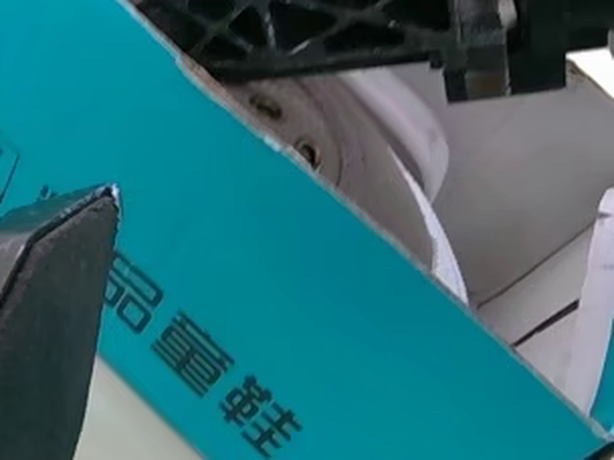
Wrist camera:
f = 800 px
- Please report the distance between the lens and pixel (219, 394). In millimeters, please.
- 181 millimeters
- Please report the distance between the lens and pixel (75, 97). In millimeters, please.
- 156 millimeters
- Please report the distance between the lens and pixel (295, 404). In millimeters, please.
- 171 millimeters
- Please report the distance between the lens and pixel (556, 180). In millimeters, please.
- 255 millimeters
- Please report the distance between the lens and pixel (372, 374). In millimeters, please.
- 156 millimeters
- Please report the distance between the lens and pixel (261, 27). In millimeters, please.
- 160 millimeters
